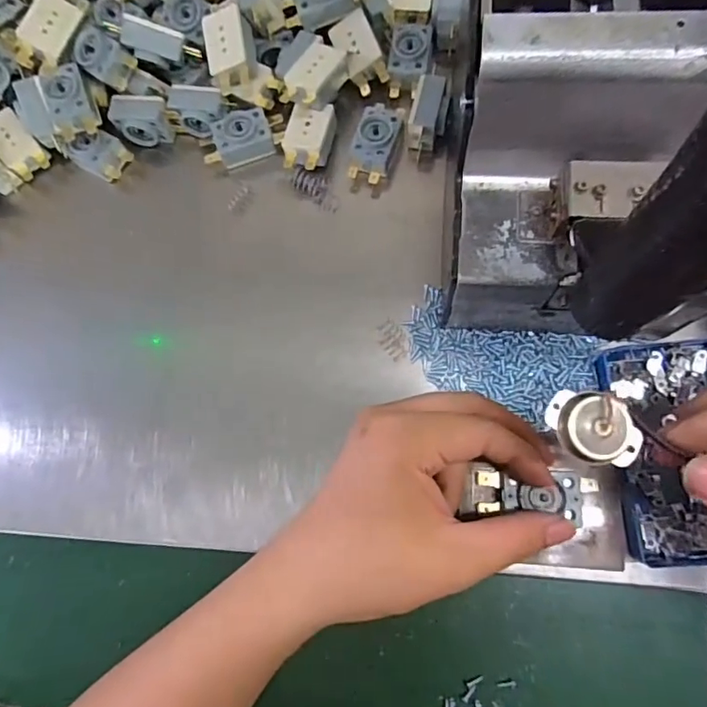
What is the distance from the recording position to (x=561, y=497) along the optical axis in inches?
9.53

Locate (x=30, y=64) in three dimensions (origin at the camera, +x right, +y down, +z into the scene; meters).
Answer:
(-0.215, -0.192, 0.339)

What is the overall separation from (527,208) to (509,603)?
21.4 cm

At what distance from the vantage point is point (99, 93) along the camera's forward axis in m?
0.354

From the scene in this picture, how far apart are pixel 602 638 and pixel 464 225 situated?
239 mm

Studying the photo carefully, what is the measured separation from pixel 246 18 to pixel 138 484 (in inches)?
11.69

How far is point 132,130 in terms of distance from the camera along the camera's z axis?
35.1cm

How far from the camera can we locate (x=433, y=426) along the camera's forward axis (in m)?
0.219

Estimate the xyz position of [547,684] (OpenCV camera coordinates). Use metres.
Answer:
(0.106, 0.180, 0.278)

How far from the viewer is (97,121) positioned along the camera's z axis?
34.5cm

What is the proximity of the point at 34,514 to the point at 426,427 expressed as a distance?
0.817 feet

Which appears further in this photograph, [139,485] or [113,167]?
[113,167]

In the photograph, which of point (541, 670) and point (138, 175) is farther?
point (138, 175)

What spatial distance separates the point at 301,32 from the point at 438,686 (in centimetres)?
41.3

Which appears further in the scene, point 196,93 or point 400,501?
point 196,93

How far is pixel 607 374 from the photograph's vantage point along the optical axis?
0.941 ft

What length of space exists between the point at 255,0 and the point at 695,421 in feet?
1.098

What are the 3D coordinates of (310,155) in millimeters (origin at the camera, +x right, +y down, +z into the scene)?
(-28, -126, 327)

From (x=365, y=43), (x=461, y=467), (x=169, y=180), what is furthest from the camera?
(x=169, y=180)

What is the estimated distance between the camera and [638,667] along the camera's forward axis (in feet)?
0.919

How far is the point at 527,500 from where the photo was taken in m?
0.245

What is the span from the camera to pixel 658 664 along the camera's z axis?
0.279 m

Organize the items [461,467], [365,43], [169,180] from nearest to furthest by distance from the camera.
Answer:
[461,467] < [365,43] < [169,180]
